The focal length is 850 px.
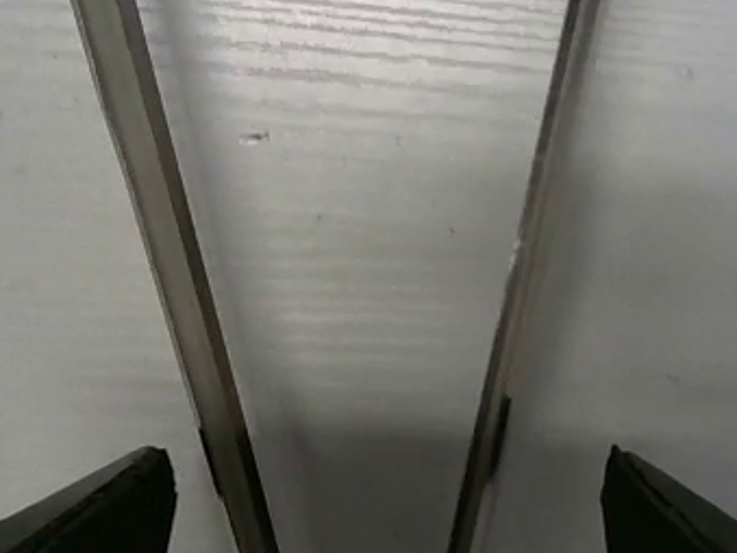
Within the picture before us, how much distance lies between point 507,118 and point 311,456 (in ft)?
0.237

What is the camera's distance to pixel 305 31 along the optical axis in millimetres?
152

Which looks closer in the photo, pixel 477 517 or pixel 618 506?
pixel 618 506

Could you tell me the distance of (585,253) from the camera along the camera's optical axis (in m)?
0.152

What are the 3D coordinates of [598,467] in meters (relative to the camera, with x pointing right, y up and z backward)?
(0.044, -0.036, -0.157)

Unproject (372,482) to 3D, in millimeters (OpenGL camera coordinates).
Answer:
(1, -40, -163)

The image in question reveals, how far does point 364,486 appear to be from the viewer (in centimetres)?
16.3

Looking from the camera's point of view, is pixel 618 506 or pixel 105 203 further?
pixel 105 203

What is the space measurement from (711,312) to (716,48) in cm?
4.5

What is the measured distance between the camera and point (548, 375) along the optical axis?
0.156 meters

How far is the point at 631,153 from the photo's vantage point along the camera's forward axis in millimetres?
149

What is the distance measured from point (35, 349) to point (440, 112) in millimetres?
89

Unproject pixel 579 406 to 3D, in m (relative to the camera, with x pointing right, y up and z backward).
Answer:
(0.040, -0.024, -0.156)

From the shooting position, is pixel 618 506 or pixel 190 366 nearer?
pixel 618 506

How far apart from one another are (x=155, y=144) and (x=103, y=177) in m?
0.012

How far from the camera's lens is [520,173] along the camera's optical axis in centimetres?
15.1

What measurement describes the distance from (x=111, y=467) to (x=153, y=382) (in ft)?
0.108

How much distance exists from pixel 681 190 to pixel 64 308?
115 mm

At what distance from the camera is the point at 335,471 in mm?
163

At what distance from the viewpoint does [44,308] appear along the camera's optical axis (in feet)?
0.542

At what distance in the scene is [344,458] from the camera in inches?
6.41
